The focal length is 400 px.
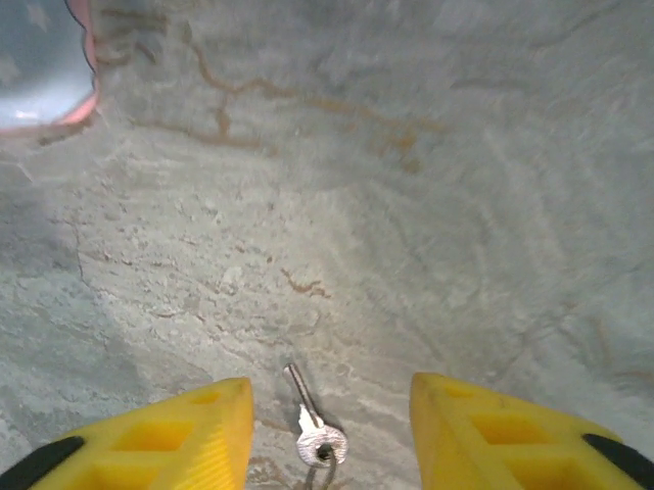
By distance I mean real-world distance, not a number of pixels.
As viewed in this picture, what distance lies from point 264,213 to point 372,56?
0.168 ft

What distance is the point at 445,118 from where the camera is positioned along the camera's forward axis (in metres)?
0.101

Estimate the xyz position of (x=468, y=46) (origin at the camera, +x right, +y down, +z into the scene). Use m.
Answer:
(0.034, -0.049, 0.097)

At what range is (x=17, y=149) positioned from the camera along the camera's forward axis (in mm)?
129

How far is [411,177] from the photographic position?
105mm

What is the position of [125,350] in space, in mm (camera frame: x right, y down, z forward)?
(-68, 35, 133)

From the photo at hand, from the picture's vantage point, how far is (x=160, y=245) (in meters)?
0.124

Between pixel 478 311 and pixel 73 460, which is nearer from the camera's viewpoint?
pixel 73 460

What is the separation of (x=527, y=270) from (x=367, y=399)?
5.8cm

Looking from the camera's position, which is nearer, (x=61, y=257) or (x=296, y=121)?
(x=296, y=121)

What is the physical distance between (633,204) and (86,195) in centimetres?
15.4

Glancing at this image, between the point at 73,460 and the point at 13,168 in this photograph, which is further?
the point at 13,168

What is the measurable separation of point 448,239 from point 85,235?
114 mm

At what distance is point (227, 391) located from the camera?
81 millimetres

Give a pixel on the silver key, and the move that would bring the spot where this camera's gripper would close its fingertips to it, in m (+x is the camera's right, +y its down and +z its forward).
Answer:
[310,419], offset (-0.007, 0.018, 0.028)

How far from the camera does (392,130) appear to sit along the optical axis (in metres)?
0.104

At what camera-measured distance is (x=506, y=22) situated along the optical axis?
0.095 m

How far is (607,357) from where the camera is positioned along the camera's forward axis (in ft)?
0.334
